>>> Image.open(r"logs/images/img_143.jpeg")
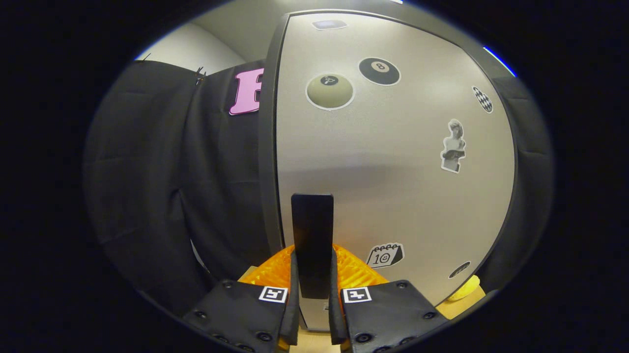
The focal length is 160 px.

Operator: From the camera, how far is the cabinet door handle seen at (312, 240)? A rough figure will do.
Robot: approx. 11 cm
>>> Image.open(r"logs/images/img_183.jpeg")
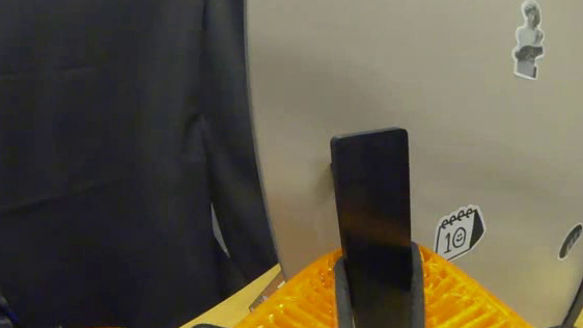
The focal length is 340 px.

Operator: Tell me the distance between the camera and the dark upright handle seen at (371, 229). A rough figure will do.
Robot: approx. 12 cm
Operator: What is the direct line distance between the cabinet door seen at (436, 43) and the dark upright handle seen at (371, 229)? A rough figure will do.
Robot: approx. 10 cm
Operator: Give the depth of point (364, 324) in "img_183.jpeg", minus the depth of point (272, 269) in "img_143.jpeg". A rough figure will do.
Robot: 4 cm
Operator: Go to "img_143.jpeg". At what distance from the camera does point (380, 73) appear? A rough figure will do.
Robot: approx. 11 cm
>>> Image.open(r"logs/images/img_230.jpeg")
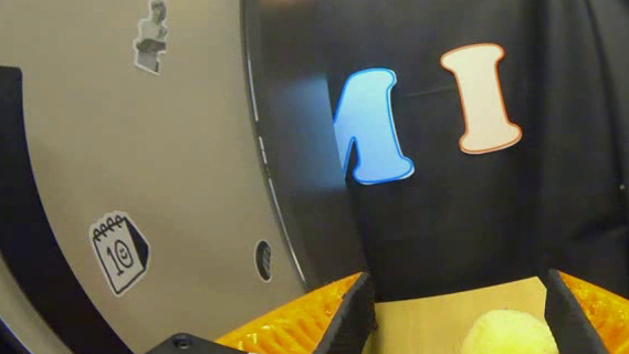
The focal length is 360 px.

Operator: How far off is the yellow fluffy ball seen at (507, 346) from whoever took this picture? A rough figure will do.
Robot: approx. 48 cm
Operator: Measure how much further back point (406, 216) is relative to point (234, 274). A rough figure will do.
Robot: approx. 60 cm
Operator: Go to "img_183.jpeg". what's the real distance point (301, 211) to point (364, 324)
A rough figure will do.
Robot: approx. 7 cm
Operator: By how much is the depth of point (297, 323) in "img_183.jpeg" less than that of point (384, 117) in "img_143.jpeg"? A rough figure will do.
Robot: 2 cm
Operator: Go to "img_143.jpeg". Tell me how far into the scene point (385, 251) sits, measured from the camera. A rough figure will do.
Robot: approx. 14 cm
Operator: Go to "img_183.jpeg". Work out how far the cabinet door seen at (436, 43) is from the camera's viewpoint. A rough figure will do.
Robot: approx. 13 cm
